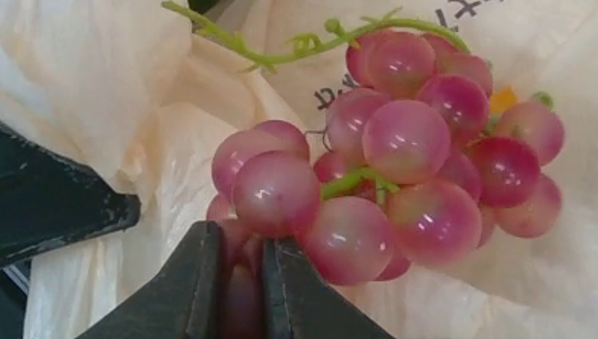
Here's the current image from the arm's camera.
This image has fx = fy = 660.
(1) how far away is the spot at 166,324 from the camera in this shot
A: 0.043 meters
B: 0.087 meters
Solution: B
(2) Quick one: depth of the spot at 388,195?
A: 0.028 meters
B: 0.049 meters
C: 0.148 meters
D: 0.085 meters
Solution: C
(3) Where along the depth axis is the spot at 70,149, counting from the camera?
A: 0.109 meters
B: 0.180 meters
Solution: B
